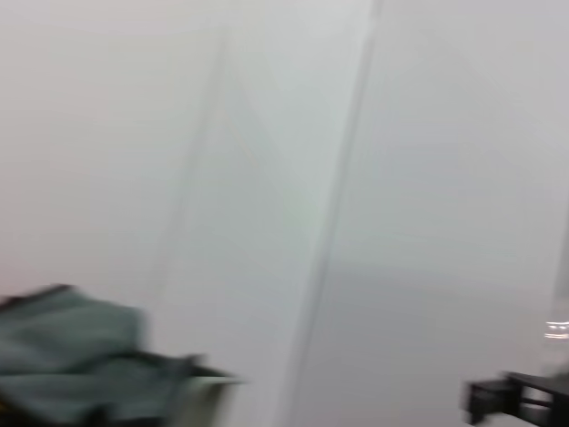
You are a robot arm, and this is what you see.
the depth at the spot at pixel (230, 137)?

74.0cm

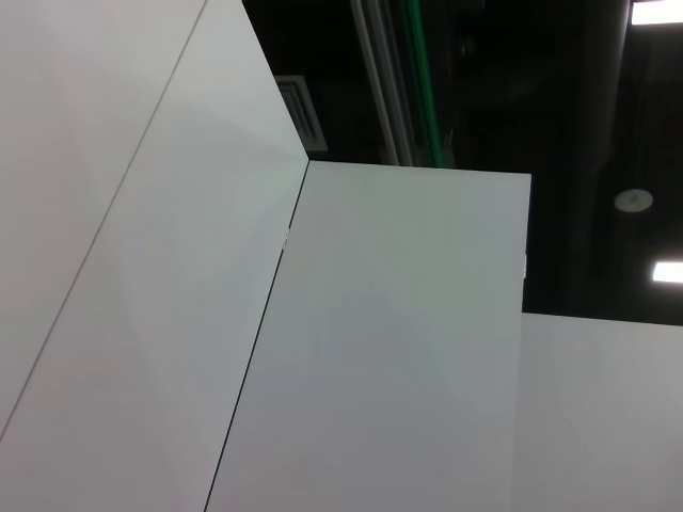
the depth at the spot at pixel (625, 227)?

424.2cm

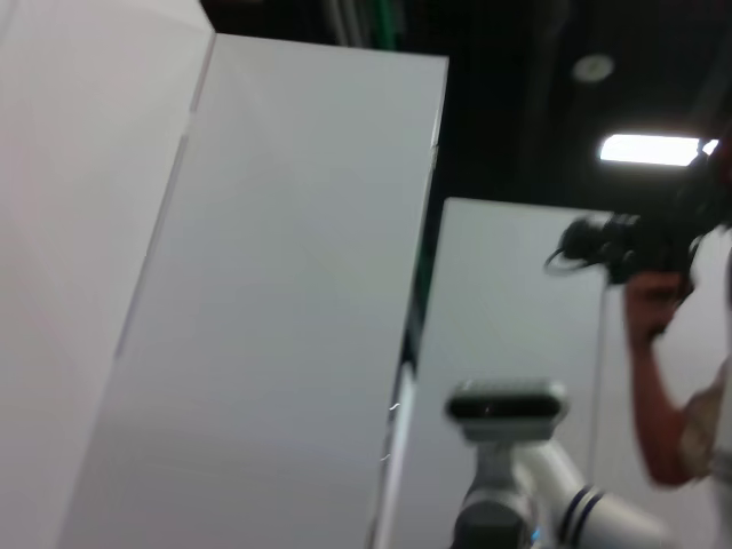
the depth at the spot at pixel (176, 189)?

108.4cm

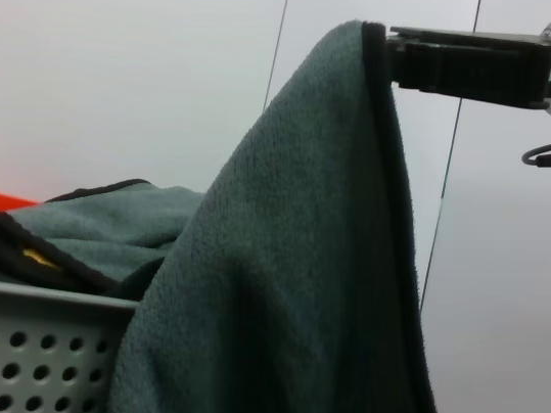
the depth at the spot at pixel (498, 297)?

85.2cm

